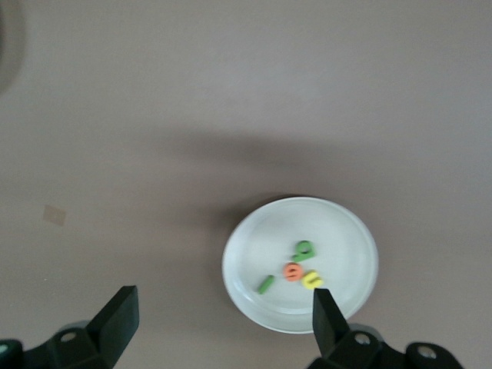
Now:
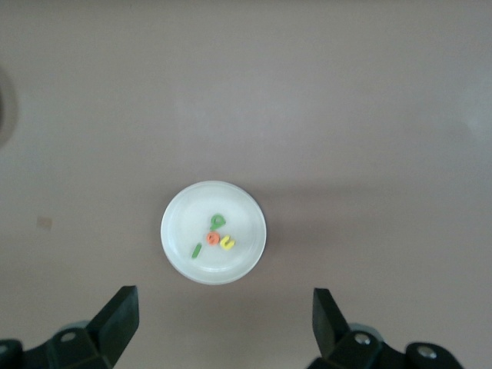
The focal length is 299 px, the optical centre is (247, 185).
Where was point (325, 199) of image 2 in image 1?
[461, 242]
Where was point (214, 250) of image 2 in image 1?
[292, 287]
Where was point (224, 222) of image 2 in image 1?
[312, 253]
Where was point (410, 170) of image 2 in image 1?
out of view
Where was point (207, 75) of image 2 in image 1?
[332, 32]
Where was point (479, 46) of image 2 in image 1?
out of view
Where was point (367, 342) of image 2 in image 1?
on the gripper
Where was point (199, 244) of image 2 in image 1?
[271, 276]
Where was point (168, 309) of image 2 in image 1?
[212, 348]
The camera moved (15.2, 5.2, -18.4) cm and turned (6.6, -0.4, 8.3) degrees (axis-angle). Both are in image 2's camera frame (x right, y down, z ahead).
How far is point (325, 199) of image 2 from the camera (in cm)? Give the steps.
Match in image 1: (461, 242)
Lens distortion: small
Without the rotation = (461, 242) rotated by (-6.6, 0.4, -8.3) degrees = (478, 246)
Parallax in x = 478 − 325 = 153 px
Pixels from centre = 478 − 247 = 231 px
Depth = (focal length × move right − pixels from centre × move ahead) ÷ parallax = (299 × 15.2 − 231 × (-18.4)) ÷ 153 = (4544.8 − (-4250.4)) ÷ 153 = 8795.2 ÷ 153 = 57.5 cm
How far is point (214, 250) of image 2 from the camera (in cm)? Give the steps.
Match in image 1: (292, 287)
Lens distortion: small
Without the rotation = (292, 287) rotated by (-6.6, 0.4, -8.3) degrees = (314, 319)
Parallax in x = 314 − 214 = 100 px
Pixels from centre = 314 − 247 = 67 px
Depth = (focal length × move right − pixels from centre × move ahead) ÷ parallax = (299 × 15.2 − 67 × (-18.4)) ÷ 100 = (4544.8 − (-1232.8)) ÷ 100 = 5777.6 ÷ 100 = 57.8 cm
